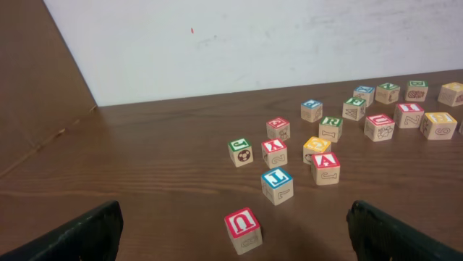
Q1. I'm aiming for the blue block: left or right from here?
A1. Right.

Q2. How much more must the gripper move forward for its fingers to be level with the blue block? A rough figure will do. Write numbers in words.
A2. Sixteen centimetres.

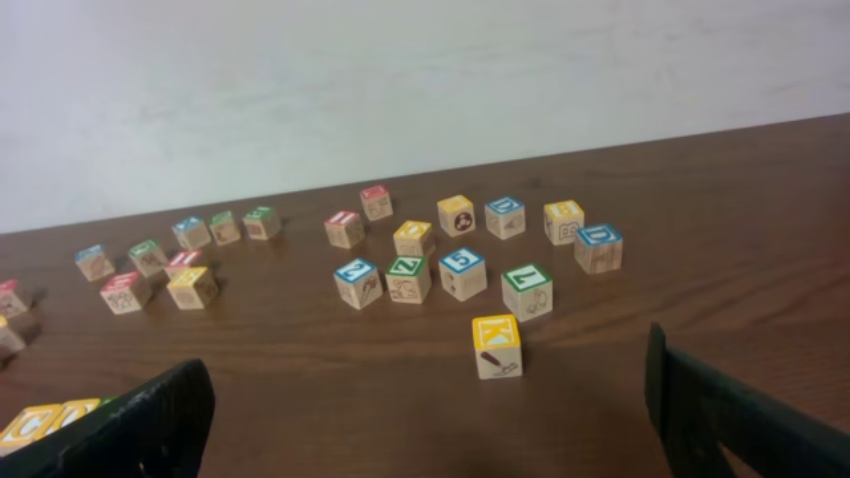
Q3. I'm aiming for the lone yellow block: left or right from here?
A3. Right.

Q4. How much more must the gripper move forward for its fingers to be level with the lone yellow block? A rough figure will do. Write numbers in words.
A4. Sixteen centimetres.

